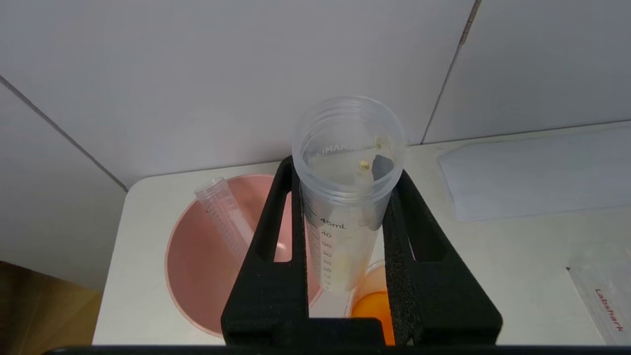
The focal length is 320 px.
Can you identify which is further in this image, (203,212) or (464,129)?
(464,129)

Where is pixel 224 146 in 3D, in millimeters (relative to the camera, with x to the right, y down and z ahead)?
(-104, -34, 377)

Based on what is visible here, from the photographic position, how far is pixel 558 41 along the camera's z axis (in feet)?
0.99

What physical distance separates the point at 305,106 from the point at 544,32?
0.23 m

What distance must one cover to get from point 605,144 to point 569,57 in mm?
161

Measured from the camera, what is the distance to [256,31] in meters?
0.26

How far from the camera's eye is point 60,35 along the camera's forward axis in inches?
9.45

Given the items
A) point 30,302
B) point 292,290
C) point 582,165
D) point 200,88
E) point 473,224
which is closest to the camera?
point 292,290

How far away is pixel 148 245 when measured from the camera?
36.6cm

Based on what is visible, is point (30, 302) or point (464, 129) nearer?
point (464, 129)

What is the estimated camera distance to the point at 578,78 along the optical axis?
345 mm

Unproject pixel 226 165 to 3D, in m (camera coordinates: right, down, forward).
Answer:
(-0.112, -0.012, 0.415)

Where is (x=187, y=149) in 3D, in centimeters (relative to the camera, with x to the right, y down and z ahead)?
(-14.8, -3.0, 37.4)

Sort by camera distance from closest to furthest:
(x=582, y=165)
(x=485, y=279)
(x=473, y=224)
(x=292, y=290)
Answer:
(x=292, y=290), (x=485, y=279), (x=473, y=224), (x=582, y=165)

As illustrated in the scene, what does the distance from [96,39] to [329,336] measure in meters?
0.29

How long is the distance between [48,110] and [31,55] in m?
0.07

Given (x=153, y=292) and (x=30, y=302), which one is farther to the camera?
(x=30, y=302)

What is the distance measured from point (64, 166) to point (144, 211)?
10.5cm

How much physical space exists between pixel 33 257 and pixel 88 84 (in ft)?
1.90

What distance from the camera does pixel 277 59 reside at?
0.929 ft

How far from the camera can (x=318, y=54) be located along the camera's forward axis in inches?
11.14

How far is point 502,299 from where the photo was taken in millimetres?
318

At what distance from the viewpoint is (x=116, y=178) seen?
1.345ft
